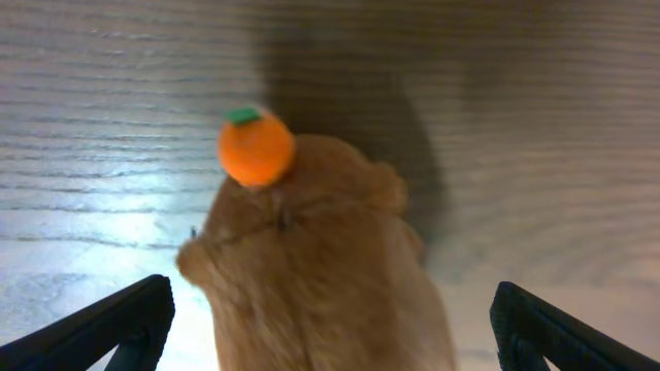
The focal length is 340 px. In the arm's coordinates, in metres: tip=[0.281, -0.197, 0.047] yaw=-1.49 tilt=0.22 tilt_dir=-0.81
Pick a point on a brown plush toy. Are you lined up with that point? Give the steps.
Brown plush toy: at (299, 261)
Spot straight below the gripper: (326, 306)
Error right in the picture ≈ -0.008 m
Error up in the picture ≈ 0.016 m
Picture right, in the arm's axes = (cos(yaw), sin(yaw)) = (cos(-1.49), sin(-1.49)) = (0.081, -0.997)
Picture up, in the arm's axes = (-sin(yaw), cos(yaw)) = (0.997, 0.081)
Move = error right × picture right + error up × picture up = -0.008 × (0.081, -0.997) + 0.016 × (0.997, 0.081) = (0.015, 0.009) m
Target = tip + move = (0.281, -0.197) + (0.015, 0.009) = (0.296, -0.188) m
Length of the move = √(0.015² + 0.009²) = 0.017 m
Lined up (within 0.02 m)? 0.017 < 0.02, so yes
